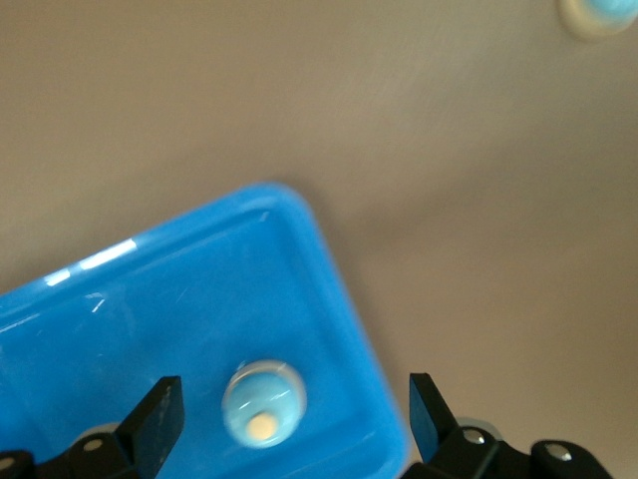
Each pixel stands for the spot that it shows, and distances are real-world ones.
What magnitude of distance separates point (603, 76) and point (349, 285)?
10.62 inches

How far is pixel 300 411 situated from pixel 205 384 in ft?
0.268

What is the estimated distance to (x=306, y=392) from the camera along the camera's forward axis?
32.9 centimetres

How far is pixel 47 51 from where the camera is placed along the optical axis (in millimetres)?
281

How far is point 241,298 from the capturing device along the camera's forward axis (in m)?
0.312

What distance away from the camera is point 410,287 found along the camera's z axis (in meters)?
0.328

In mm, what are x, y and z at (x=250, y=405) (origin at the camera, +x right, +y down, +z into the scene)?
(-53, 124, 290)

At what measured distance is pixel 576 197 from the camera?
1.070 feet

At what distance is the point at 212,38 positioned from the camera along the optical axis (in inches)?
11.33

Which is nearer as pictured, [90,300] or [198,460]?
[90,300]

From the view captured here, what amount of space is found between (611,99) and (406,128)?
174 millimetres

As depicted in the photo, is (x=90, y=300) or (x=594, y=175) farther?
(x=594, y=175)

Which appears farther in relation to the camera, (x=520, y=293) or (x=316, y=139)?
(x=520, y=293)

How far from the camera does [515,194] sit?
322 mm

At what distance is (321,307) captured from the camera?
312 mm

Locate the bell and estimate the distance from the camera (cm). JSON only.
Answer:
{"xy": [263, 403], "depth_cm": 29.0}

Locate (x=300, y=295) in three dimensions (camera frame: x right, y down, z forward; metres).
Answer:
(-0.017, 0.045, 0.315)

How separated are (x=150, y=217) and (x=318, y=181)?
13.6cm
